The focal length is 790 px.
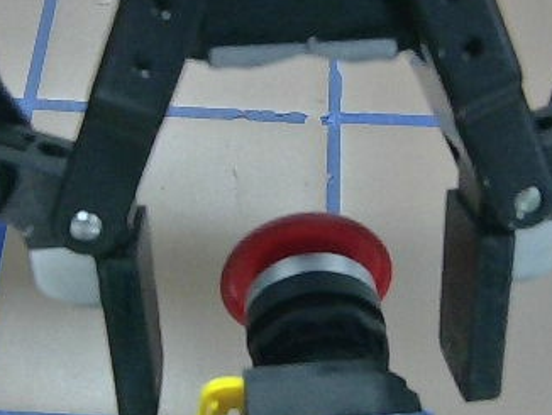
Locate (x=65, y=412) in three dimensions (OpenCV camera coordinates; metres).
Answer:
(-0.138, 0.134, 0.514)

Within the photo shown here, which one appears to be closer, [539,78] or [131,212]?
[131,212]

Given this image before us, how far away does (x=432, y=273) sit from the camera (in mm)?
557

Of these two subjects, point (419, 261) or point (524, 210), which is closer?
point (524, 210)

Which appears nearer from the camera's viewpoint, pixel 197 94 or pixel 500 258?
pixel 500 258

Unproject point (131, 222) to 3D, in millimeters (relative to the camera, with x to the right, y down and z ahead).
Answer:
(-28, 3, 151)

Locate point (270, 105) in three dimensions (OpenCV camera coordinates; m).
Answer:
(-0.005, -0.080, 0.617)

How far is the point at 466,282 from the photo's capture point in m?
0.161

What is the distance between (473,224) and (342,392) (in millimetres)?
41

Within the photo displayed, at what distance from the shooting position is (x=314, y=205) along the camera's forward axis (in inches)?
22.80

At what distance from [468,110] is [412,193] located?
1.489 ft

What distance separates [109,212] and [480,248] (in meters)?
0.070

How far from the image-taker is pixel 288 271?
16.8 centimetres

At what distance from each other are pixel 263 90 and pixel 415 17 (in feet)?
1.637

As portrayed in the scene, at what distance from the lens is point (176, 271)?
0.557 m

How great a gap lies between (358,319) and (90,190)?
0.061m

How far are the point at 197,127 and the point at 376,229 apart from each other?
0.159 meters

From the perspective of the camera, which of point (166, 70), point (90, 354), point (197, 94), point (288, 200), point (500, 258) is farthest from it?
point (197, 94)

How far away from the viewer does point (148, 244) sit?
164mm

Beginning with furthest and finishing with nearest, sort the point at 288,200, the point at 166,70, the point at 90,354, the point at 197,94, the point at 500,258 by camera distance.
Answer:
the point at 197,94, the point at 288,200, the point at 90,354, the point at 500,258, the point at 166,70

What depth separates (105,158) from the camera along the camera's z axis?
13.9 centimetres

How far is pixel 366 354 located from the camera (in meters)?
0.160

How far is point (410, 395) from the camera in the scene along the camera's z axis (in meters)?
0.145
